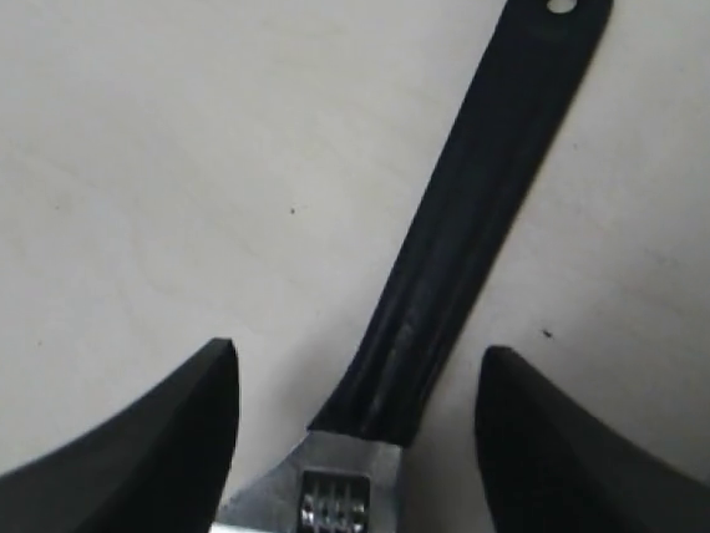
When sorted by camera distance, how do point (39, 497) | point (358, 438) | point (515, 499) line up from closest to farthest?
point (39, 497)
point (515, 499)
point (358, 438)

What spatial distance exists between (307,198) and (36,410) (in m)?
0.088

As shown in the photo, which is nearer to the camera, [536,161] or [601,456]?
[601,456]

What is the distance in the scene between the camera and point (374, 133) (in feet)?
0.488

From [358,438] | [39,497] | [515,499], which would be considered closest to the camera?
[39,497]

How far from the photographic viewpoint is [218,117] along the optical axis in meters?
0.159

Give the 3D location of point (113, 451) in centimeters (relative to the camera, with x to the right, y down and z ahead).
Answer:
(-2.9, 2.2, 7.6)

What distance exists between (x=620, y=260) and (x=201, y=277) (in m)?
0.097

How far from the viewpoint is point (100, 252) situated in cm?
16.1

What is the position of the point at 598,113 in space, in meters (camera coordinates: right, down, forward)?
(0.054, -0.034, 0.137)

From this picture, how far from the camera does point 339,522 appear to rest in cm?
12.3

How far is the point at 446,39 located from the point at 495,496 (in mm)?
103

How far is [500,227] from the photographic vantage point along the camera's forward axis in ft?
0.442

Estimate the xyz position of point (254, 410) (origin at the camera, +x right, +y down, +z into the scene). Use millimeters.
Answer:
(-23, 34, 146)

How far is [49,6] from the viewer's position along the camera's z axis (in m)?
0.174

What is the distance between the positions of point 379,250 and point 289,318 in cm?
2.7

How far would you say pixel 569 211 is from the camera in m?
0.136

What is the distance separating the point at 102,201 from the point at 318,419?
0.082m

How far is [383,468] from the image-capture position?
12.5 centimetres

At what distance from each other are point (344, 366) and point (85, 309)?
0.070 meters

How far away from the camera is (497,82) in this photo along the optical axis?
0.138m

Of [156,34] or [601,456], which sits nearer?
[601,456]
